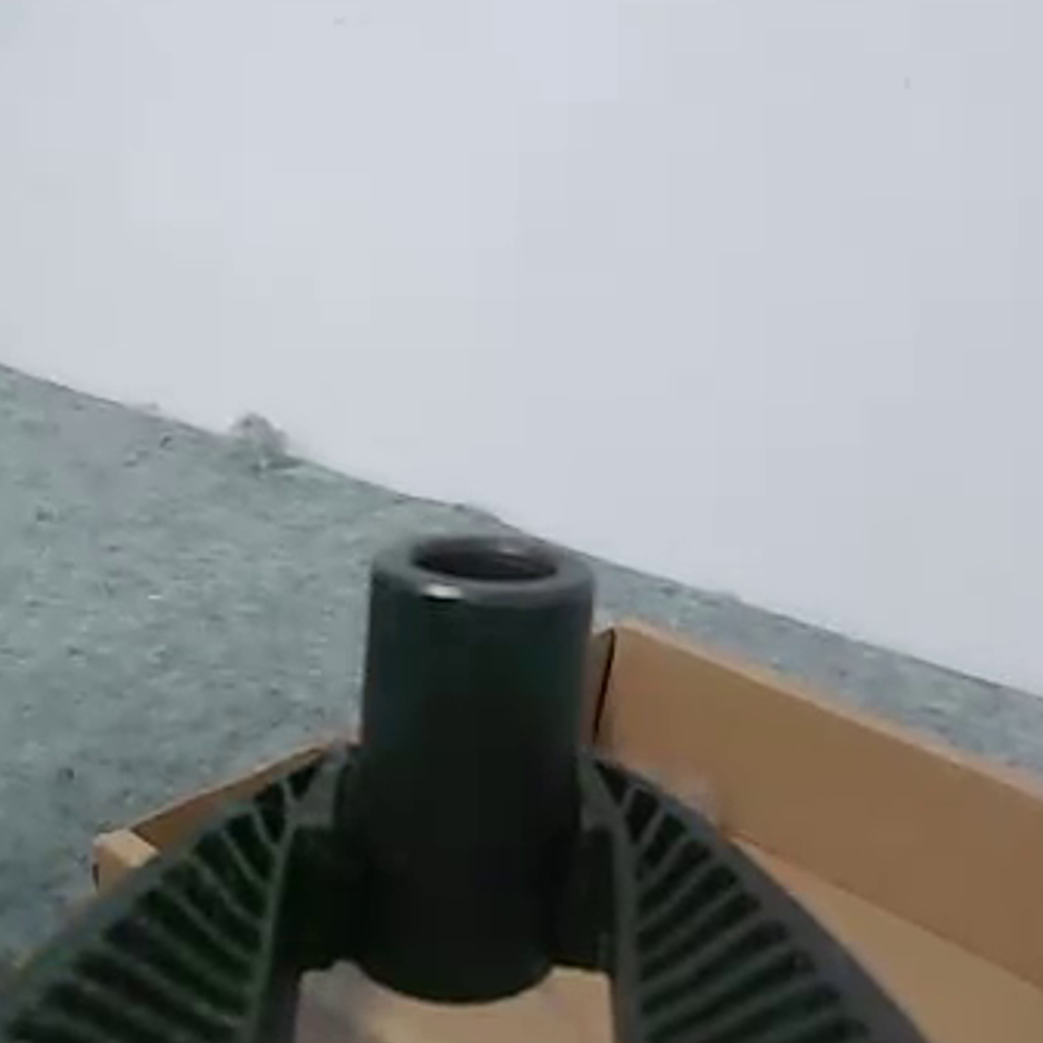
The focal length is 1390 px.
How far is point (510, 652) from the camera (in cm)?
10.4
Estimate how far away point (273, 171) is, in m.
0.578
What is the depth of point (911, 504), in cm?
47.5
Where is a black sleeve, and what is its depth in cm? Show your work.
Position in the image: (479, 680)
Edge pixels: (434, 1001), (495, 533)
Size in pixels = sqrt((495 - 434)**2 + (1001 - 533)**2) = 472 px
True size ~ 3.7 cm
Distance = focal length * true size / size in pixels = 1390 * 3.7 / 472 = 10.9 cm
